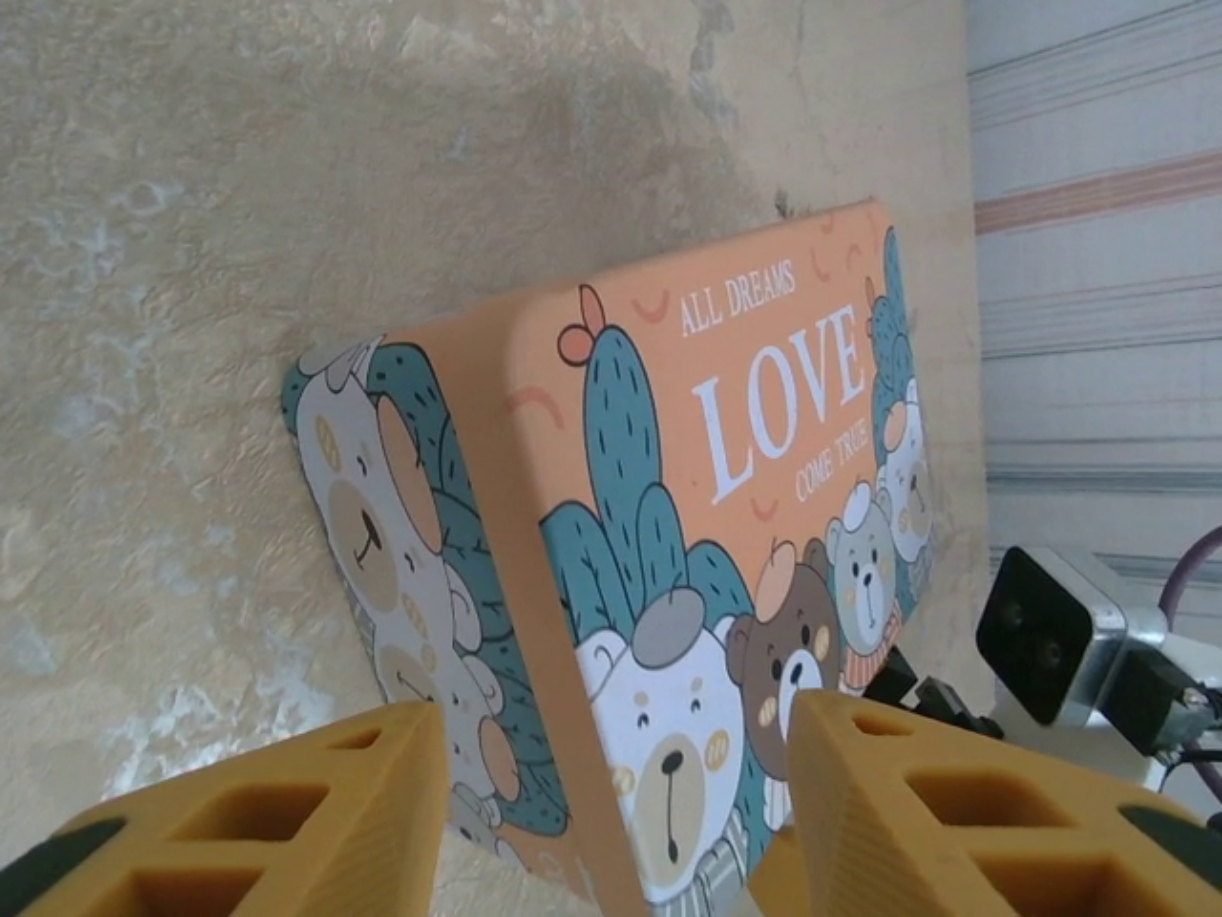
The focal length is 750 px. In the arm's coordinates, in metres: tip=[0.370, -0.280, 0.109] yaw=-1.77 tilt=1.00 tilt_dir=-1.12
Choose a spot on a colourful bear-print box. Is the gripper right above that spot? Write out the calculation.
Colourful bear-print box: pixel (621, 497)
Spot straight below the gripper: (260, 650)
Error right in the picture ≈ 0.027 m
Error up in the picture ≈ 0.031 m
Picture right, in the arm's axes = (cos(yaw), sin(yaw)) = (cos(-1.77), sin(-1.77)) = (-0.198, -0.980)
Picture up, in the arm's axes = (-sin(yaw), cos(yaw)) = (0.980, -0.198)
Move = error right × picture right + error up × picture up = 0.027 × (-0.198, -0.980) + 0.031 × (0.980, -0.198) = (0.025, -0.033) m
Target = tip + move = (0.370, -0.280) + (0.025, -0.033) = (0.395, -0.313) m
Distance to move = √(0.025² + (-0.033)²) = 0.041 m
Lined up (within 0.02 m)? 0.041 ≥ 0.02, so no
